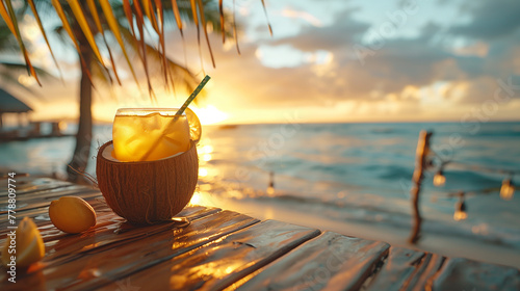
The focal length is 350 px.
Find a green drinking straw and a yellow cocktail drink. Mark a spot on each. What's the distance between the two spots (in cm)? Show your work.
Green drinking straw: pixel (178, 114), depth ~ 47.3 cm
Yellow cocktail drink: pixel (149, 134), depth ~ 46.0 cm
Difference across the image ~ 4.4 cm
Depth difference = 47.3 - 46.0 = 1.3 cm
Distance = sqrt(difference across the image**2 + depth difference**2) = sqrt(4.4**2 + 1.3**2) = 4.6 cm
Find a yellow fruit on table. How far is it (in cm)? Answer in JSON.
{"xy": [72, 214], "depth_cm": 42.1}
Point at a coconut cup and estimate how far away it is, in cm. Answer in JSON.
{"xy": [147, 185], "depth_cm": 44.2}
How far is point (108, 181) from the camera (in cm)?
45.0
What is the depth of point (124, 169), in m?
0.441
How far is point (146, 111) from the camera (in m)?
0.468
